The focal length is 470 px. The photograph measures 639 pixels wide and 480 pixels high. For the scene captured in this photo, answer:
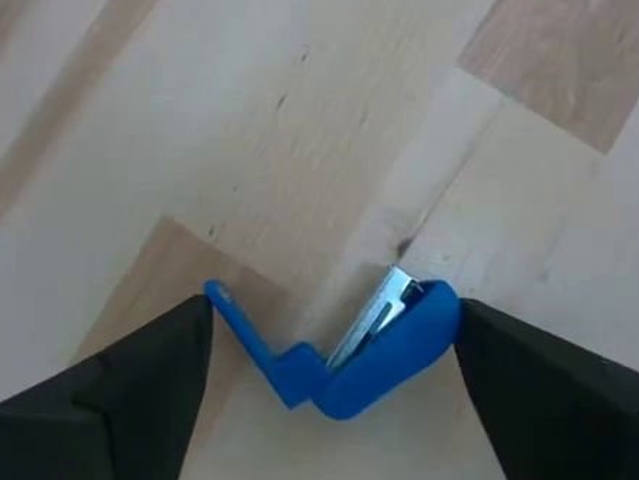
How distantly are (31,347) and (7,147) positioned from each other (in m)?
0.050

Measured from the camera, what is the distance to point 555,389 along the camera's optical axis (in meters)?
0.072

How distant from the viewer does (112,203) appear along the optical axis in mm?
114

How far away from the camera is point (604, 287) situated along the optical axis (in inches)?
4.82

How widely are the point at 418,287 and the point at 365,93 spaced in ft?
0.168

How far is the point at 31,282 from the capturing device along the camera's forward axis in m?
0.110

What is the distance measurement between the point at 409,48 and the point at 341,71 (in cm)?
1.9

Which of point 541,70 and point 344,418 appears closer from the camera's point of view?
point 344,418

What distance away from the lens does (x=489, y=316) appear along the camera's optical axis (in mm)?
94

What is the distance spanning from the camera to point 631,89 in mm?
127

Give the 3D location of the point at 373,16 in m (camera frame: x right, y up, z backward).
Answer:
(0.014, 0.058, -0.123)

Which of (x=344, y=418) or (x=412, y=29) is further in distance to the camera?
(x=412, y=29)

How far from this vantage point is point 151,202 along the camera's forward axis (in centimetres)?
11.5

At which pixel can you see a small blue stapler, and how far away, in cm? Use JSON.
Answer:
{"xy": [336, 357], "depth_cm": 11.0}

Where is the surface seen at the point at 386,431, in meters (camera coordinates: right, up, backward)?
(0.016, -0.047, -0.116)

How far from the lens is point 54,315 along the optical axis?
0.110 meters

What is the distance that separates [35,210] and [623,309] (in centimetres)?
14.9
